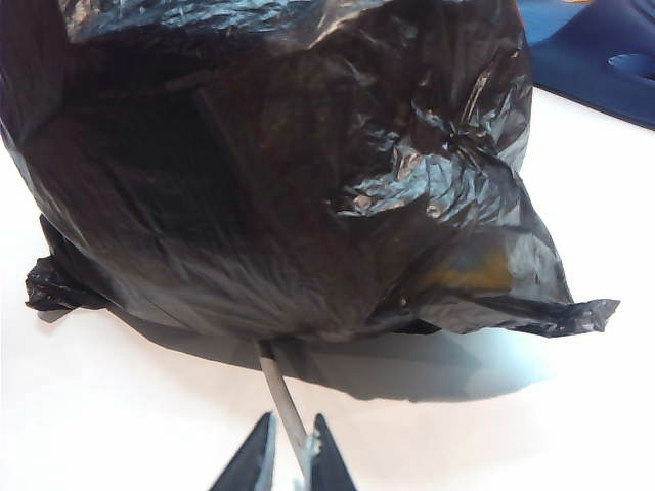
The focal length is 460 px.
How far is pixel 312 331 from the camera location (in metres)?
0.177

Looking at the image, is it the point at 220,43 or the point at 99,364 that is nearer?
the point at 220,43

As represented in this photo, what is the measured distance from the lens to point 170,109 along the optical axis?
0.149 meters

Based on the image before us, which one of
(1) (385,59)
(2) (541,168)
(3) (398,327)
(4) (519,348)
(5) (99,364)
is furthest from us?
(2) (541,168)

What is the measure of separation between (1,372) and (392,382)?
20.8 cm

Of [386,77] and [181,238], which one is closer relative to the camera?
[386,77]

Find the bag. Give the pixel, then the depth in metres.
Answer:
(277, 165), 0.141 metres

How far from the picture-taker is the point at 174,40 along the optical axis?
0.143 m

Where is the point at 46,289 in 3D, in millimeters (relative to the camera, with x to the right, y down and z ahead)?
(-167, 27, 273)

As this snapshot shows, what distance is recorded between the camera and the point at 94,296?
273 mm

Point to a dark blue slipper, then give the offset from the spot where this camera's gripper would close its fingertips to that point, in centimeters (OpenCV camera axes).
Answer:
(604, 61), offset (19.2, -16.0, 22.0)

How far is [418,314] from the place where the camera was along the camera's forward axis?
149 mm

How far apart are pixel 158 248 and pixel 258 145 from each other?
0.068 metres

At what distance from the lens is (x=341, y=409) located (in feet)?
0.667

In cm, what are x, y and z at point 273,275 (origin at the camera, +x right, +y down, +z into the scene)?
(-2.0, 1.1, 15.8)

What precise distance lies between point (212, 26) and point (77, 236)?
0.409 ft

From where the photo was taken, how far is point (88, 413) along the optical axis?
22.3 cm

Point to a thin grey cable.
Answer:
(278, 384)

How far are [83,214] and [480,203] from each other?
6.37 inches

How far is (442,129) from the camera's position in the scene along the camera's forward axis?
0.476 ft
